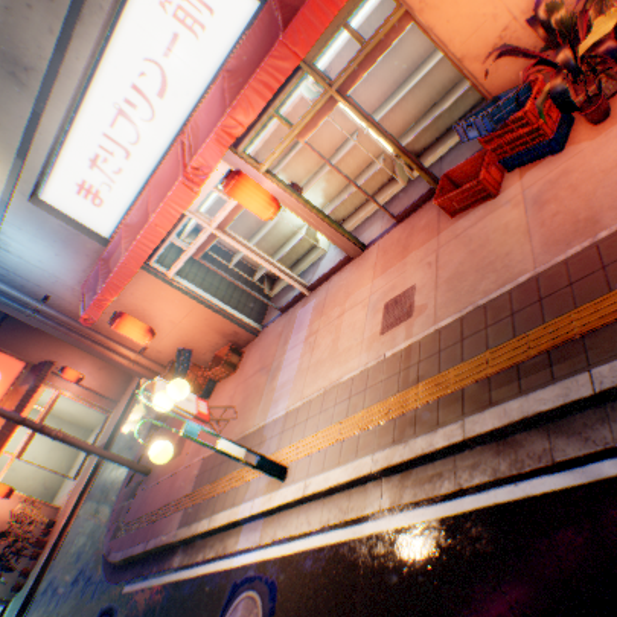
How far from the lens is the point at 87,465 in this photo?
21167mm

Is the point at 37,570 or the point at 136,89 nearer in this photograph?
the point at 136,89

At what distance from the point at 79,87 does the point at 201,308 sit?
503 cm

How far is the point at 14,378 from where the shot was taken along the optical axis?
21420mm

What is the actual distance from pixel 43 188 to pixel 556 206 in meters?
9.36

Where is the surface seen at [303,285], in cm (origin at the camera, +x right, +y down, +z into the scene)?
(-5, -50, 1058)

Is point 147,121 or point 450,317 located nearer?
point 450,317

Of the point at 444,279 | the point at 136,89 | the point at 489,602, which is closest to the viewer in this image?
the point at 489,602

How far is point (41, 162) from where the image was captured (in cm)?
931

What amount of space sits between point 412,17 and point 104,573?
13.5m

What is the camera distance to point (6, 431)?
19.8 metres

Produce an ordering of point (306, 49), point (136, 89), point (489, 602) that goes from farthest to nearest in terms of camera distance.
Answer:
point (136, 89), point (306, 49), point (489, 602)

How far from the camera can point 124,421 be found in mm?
21132

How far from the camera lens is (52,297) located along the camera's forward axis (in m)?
12.4

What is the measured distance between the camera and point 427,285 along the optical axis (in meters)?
6.85

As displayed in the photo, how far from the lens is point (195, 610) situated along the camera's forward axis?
7798 mm

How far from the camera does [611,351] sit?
3862mm

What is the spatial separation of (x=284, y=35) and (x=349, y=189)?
4.58m

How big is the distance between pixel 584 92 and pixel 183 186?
5692mm

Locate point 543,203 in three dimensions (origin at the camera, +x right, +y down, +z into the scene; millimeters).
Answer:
(2873, -1283, 5657)

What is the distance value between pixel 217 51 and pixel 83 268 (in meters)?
6.15

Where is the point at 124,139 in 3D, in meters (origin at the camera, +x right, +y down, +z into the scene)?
(-3.15, -2.94, 8.83)

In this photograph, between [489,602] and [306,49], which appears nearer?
[489,602]
